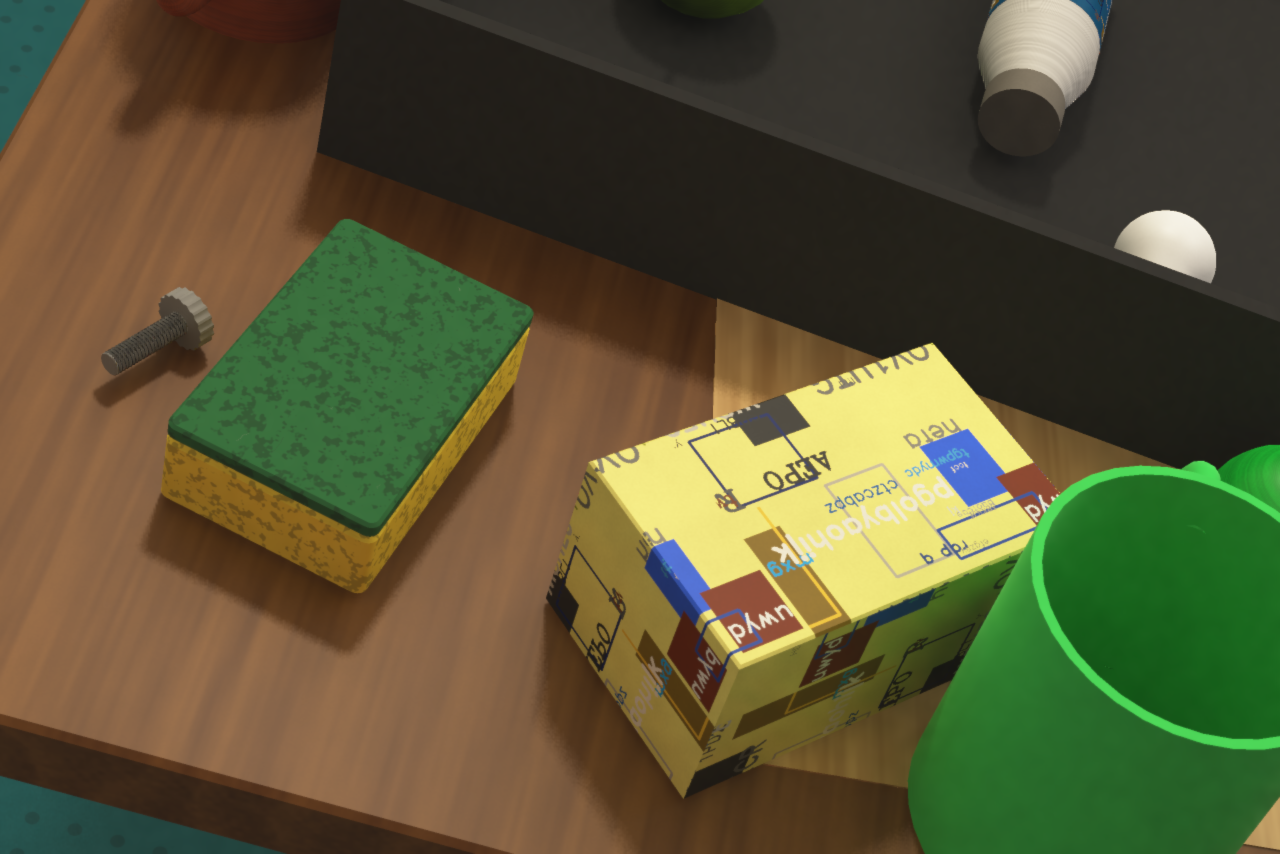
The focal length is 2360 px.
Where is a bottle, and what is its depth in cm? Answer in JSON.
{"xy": [1036, 68], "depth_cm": 86.1}
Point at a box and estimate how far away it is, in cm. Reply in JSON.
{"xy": [795, 562], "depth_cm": 64.5}
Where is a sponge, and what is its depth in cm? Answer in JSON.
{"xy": [345, 404], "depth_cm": 68.9}
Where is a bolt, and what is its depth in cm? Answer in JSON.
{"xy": [172, 326], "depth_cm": 72.2}
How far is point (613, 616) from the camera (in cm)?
66.7
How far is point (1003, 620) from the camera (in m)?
0.622
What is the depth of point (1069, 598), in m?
0.679
